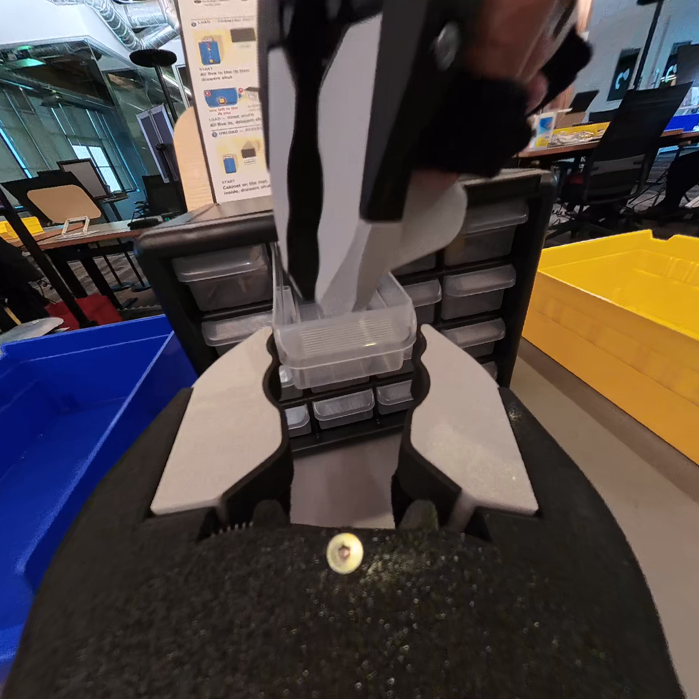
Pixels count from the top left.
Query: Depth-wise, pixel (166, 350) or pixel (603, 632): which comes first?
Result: pixel (603, 632)
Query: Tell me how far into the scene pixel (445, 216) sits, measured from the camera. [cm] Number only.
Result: 11.1
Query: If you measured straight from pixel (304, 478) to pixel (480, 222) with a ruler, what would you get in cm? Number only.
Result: 25.0
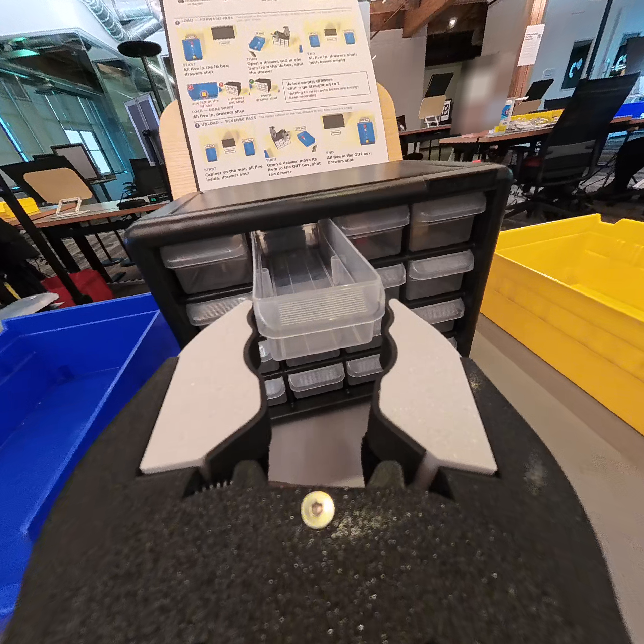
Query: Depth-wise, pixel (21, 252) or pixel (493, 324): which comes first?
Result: pixel (493, 324)
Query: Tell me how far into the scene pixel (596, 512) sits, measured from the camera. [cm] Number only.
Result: 19.5
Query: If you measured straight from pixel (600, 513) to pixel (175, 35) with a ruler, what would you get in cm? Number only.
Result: 69.8
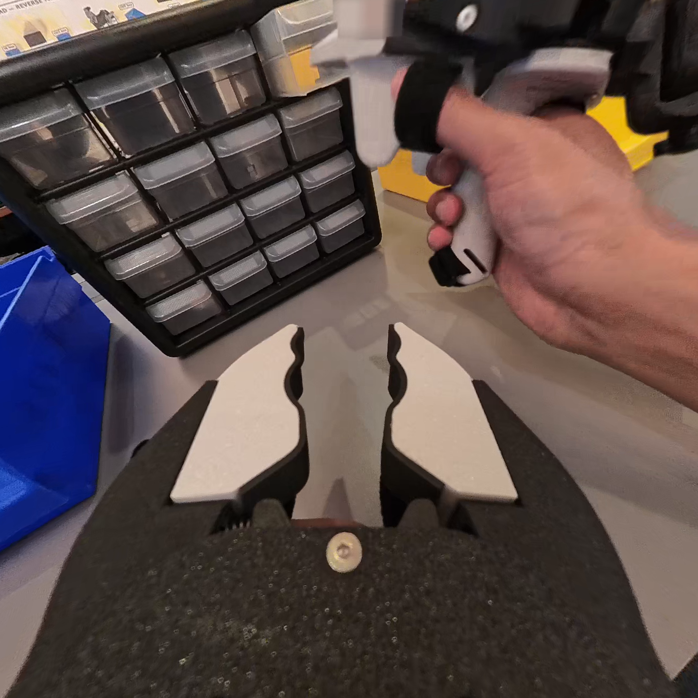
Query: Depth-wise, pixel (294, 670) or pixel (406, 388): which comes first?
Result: pixel (294, 670)
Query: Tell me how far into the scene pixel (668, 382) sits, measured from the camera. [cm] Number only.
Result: 11.2
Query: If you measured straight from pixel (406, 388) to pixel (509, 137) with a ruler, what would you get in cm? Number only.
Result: 10.4
